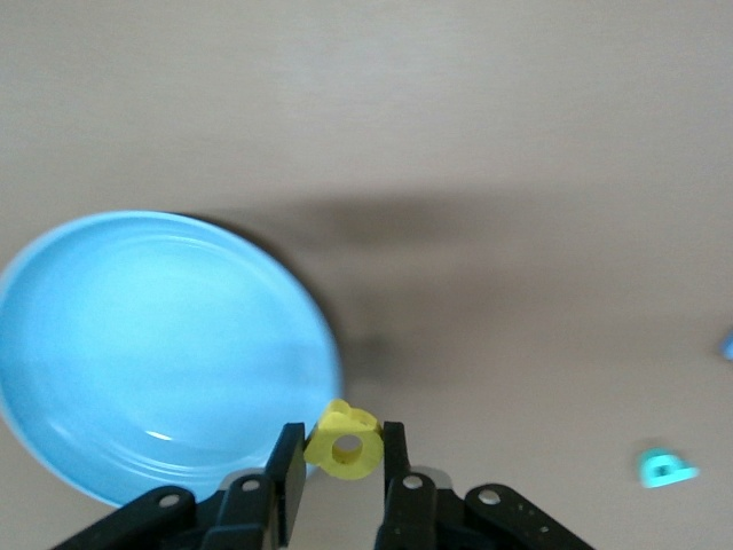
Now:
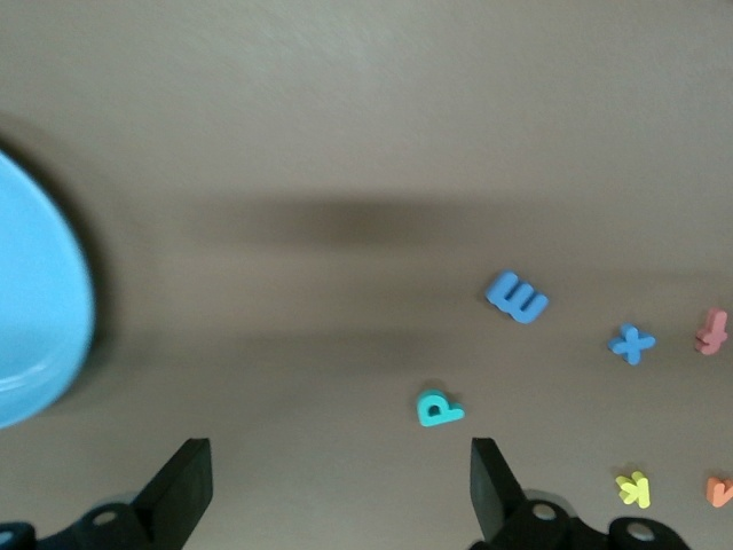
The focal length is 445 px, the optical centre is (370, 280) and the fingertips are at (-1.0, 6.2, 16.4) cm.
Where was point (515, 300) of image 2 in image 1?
out of view
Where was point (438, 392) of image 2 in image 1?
[663, 452]
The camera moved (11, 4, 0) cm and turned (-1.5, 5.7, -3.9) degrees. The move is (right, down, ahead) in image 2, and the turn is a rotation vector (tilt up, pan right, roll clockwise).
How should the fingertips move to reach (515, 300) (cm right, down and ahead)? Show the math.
In image 1: out of view, so can't triangulate
Depth: about 29.1 cm
Right of the camera = (x - centre x) * depth / focal length = (515 - 370) * 29.1 / 445 = 9.5 cm
Down from the camera = (y - centre y) * depth / focal length = (300 - 280) * 29.1 / 445 = 1.3 cm
From the fingertips = (right, down, depth) - fingertips = (9.5, 1.3, 29.1) - (-1.0, 6.2, 16.4) = (10.5, -4.9, 12.7) cm
Between the fingers? no
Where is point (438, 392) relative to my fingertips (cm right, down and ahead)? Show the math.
In image 1: (663, 452)
Lens distortion: small
With the camera's turn undone = (663, 452) rotated by (1.5, -5.7, 3.9) degrees = (590, 446)
Disparity in x = 590 - 438 = 152 px
Pixels from centre = 590 - 370 = 220 px
Depth = (focal length * move right - pixels from centre * move ahead) / disparity = (445 * 11 - 220 * 0) / 152 = (4895 - 0) / 152 = 4895 / 152 = 32.2 cm
Right of the camera = (x - centre x) * depth / focal length = (438 - 370) * 32.2 / 445 = 4.9 cm
Down from the camera = (y - centre y) * depth / focal length = (392 - 280) * 32.2 / 445 = 8.1 cm
From the fingertips = (right, down, depth) - fingertips = (4.9, 8.1, 32.2) - (-1.0, 6.2, 16.4) = (5.9, 1.9, 15.8) cm
Between the fingers? no
